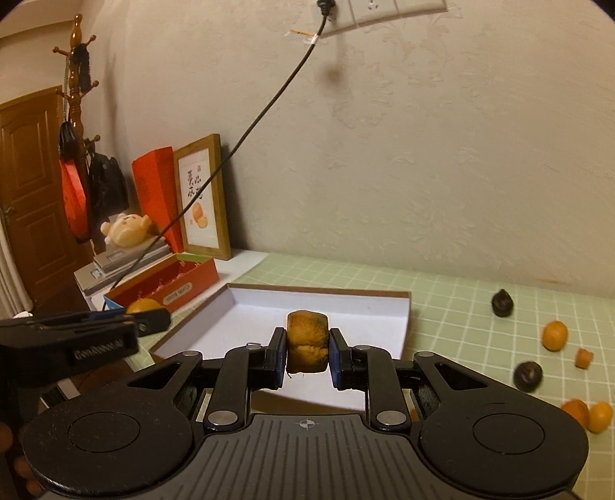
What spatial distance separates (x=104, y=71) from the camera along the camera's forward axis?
1040 millimetres

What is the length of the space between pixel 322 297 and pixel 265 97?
0.47 meters

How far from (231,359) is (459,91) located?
0.50 metres

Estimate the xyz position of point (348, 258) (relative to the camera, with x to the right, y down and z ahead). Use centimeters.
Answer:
(9.1, -1.5, 64.2)

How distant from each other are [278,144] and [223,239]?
0.963ft

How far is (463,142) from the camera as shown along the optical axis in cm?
39.8

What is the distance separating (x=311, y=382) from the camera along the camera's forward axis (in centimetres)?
32.7

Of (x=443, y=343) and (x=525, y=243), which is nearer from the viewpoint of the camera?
(x=443, y=343)

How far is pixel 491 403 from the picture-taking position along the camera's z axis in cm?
5.5

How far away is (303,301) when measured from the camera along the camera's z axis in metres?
0.47

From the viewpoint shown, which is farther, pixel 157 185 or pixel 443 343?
pixel 157 185

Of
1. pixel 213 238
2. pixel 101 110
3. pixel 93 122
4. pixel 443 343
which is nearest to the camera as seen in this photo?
pixel 443 343

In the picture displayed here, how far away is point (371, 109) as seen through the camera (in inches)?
18.36

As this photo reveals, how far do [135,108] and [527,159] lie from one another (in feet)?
4.44

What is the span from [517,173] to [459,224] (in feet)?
0.48

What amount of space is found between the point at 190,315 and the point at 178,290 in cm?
14.4

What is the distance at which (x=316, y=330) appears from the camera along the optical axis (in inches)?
4.80

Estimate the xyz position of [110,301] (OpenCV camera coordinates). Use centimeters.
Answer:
(-42.3, 7.8, 51.0)

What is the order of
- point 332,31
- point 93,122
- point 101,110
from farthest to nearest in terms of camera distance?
point 93,122 > point 101,110 > point 332,31

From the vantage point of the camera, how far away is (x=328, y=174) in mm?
583

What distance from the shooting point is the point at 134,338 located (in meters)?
0.14

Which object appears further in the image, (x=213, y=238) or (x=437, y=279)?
(x=213, y=238)

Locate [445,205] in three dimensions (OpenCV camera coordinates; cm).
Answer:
(24.6, -10.7, 46.6)
